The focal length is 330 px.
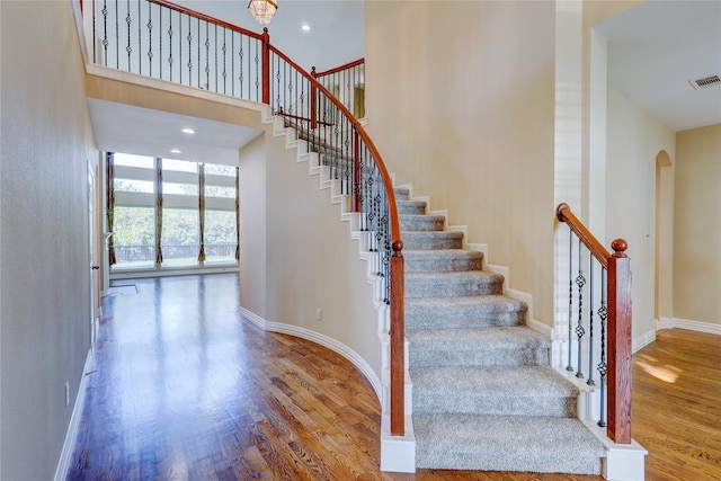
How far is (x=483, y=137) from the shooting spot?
3.33 metres

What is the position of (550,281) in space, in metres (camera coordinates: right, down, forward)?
(1.51, 0.32, 2.62)

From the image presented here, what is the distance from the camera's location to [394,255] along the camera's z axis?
213 cm

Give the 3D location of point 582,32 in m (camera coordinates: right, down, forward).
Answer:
(1.71, -1.60, 2.54)

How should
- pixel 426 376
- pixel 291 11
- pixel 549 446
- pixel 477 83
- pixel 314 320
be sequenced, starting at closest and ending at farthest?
pixel 549 446, pixel 426 376, pixel 477 83, pixel 314 320, pixel 291 11

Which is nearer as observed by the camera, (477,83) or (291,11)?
(477,83)

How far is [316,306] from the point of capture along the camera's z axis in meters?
4.02

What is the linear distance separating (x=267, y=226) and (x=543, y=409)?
3.71m

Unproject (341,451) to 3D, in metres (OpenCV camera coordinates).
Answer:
(-0.12, 1.32, 2.07)

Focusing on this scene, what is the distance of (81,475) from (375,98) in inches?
202

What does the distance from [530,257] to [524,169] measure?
760mm

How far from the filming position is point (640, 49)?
267cm

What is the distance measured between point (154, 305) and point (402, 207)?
4.99m

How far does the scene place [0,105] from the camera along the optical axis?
1.08m

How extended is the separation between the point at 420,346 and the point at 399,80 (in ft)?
12.3

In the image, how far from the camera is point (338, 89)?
26.9ft

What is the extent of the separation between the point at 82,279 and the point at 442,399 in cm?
332

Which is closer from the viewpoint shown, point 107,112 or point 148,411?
point 148,411

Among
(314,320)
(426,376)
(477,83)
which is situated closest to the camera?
(426,376)

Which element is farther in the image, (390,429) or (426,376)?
(426,376)

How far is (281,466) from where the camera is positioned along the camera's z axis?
193cm

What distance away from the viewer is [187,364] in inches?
133

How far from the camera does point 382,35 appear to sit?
491cm
